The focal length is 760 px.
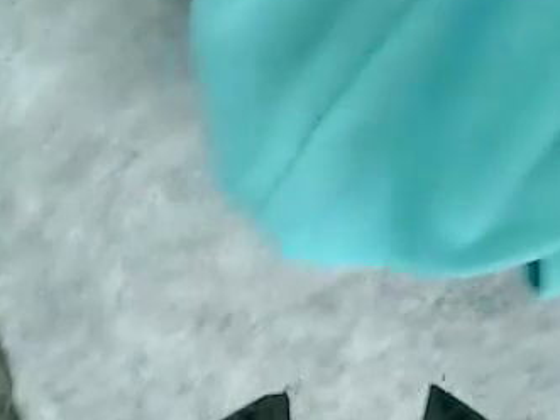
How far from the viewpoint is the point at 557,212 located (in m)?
0.16

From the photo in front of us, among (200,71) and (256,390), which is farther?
(256,390)

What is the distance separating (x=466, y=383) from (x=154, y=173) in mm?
96

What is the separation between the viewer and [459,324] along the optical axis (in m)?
0.19

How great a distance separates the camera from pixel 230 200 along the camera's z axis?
0.18 meters

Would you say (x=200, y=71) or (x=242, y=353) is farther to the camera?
(x=242, y=353)

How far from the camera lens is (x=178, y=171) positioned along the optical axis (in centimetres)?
18.3

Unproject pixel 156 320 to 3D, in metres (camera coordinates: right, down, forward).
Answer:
(-0.031, 0.028, 0.195)

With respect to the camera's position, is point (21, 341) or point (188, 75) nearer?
point (188, 75)

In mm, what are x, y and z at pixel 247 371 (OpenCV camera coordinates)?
(-9, 42, 199)

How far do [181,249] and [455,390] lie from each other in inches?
3.19

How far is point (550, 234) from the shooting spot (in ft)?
0.54

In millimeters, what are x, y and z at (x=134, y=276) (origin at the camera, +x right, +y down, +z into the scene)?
(-36, 17, 192)

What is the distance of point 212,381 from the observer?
0.20 m

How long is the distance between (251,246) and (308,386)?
0.139ft

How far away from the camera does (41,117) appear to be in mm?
181

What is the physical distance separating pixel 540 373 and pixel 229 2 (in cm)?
12.1

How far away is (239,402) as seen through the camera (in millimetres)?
202

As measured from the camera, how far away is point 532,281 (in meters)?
0.19

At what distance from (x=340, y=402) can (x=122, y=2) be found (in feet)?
0.36

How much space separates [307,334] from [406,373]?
0.095 feet
